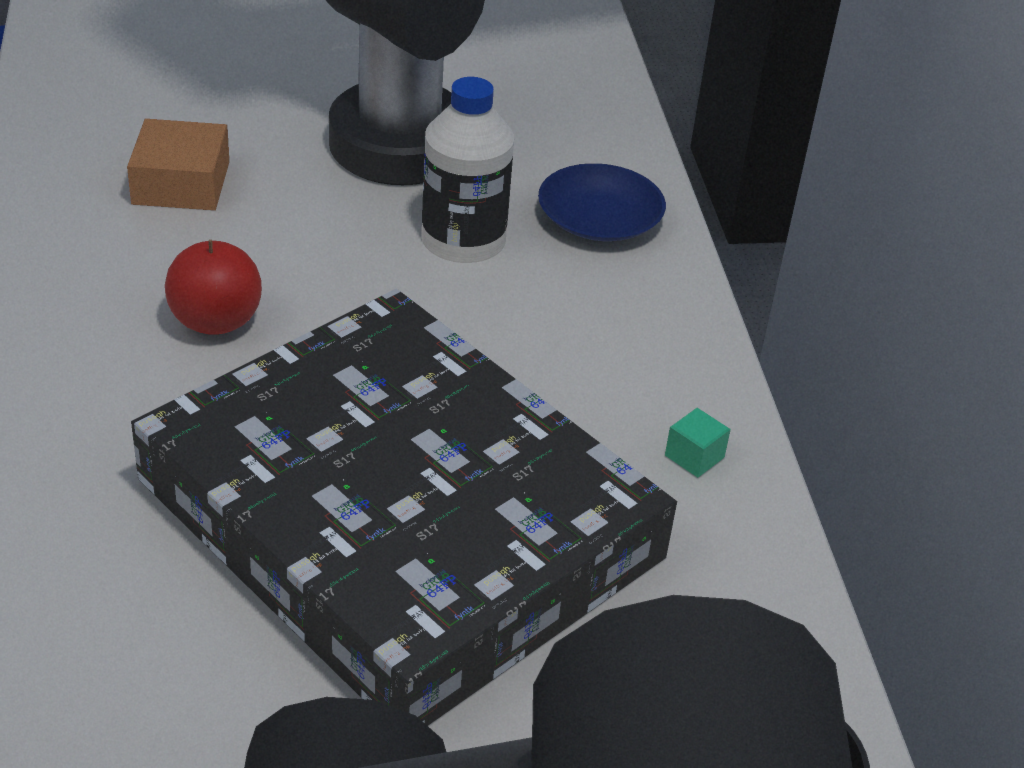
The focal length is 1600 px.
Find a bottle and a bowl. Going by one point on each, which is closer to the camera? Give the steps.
Bottle: at (467, 176), depth ≈ 114.9 cm
Bowl: at (601, 201), depth ≈ 126.6 cm
Depths: 114.9 < 126.6
Closer to the camera: bottle
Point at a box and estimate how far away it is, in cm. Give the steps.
Pixel: (178, 164)
Opposite edges: (129, 160), (227, 167)
Span in pixels = √((227 − 129)² + (167 − 160)²) = 98 px
Actual span ≈ 7.6 cm
Distance from the camera = focal length × actual span ÷ span in pixels = 1600 × 7.6 ÷ 98 = 124.1 cm
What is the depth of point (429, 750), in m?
0.772
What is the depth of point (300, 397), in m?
1.000
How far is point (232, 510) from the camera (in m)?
0.924
